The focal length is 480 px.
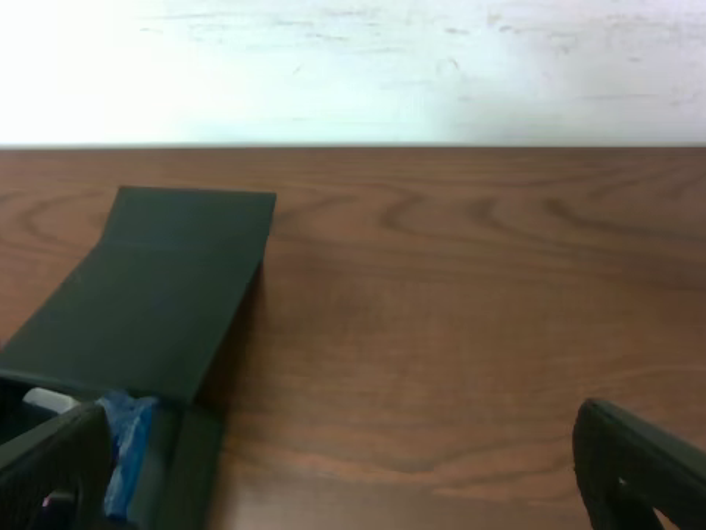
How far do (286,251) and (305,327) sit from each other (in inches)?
3.48

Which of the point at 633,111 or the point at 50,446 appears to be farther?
the point at 633,111

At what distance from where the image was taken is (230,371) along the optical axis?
1.517 feet

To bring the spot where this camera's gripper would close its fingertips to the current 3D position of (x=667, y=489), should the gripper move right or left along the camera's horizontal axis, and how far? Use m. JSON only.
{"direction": "right", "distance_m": 0.048}

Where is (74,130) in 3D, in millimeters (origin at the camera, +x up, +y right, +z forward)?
(176, -364, 605)

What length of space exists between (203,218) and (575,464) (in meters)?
0.498

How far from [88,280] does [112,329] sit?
0.285 ft

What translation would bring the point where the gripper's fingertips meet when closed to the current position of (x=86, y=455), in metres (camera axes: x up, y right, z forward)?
(-0.001, -0.046, -0.008)

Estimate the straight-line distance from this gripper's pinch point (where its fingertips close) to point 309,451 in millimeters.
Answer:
358

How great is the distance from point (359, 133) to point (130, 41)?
0.259 metres

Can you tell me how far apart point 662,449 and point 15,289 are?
24.78 inches

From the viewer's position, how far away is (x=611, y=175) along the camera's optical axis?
19.62 inches

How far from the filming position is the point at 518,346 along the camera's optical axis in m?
0.441

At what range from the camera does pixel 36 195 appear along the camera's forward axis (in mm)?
580

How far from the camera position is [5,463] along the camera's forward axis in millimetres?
69

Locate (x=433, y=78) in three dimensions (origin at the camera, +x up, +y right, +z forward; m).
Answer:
(0.185, 0.079, 0.476)

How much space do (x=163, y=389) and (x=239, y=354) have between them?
0.313 feet

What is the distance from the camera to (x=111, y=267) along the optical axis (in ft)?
1.659

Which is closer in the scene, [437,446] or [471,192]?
[437,446]

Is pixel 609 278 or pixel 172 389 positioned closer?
pixel 172 389

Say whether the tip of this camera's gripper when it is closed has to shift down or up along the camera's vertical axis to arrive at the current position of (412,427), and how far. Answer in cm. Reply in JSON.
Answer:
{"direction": "down", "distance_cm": 10.9}

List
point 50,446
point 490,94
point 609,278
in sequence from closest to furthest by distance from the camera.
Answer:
1. point 50,446
2. point 609,278
3. point 490,94

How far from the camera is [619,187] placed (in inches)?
19.36

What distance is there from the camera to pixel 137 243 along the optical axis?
1.738 ft

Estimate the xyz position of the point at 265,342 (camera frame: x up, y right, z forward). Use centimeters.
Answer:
(-7.6, -8.7, 47.1)

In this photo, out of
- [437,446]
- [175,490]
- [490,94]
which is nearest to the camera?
[175,490]

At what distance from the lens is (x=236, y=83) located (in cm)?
50.6
